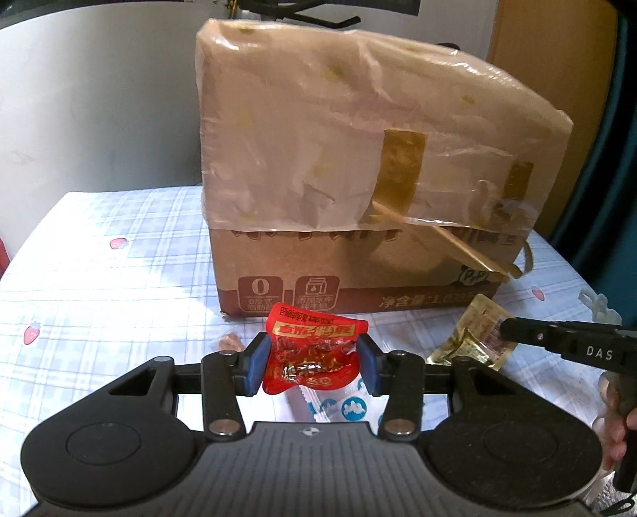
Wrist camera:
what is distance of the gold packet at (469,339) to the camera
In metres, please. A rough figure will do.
0.21 m.

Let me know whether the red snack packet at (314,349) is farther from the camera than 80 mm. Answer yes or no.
Yes.

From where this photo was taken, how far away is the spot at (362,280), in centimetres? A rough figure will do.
I'd say 24 cm.

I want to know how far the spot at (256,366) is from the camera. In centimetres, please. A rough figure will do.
11 cm or so.

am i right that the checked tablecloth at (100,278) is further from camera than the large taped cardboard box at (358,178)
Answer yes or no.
Yes.

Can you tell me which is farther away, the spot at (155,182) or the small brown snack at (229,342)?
It would be the spot at (155,182).

